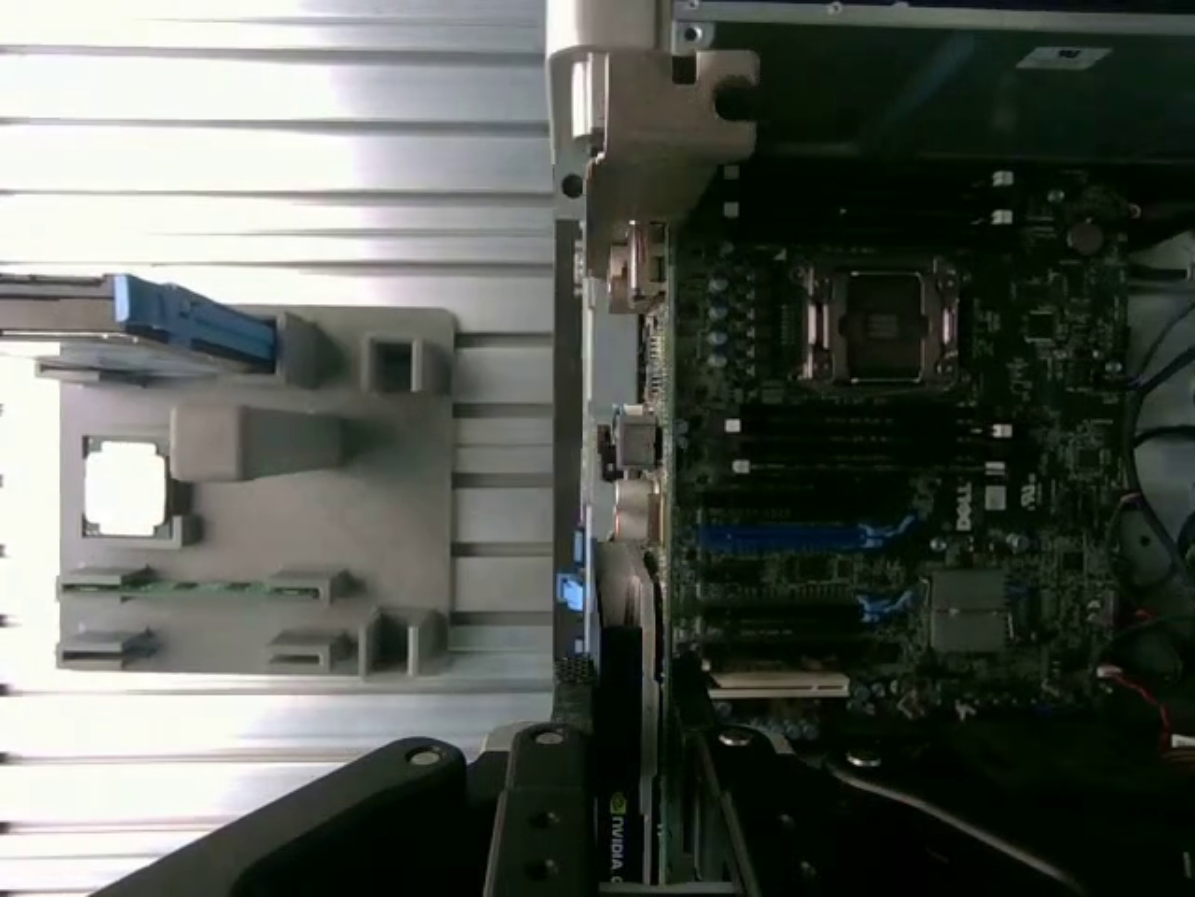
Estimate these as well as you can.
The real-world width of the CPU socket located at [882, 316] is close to 3 inches.
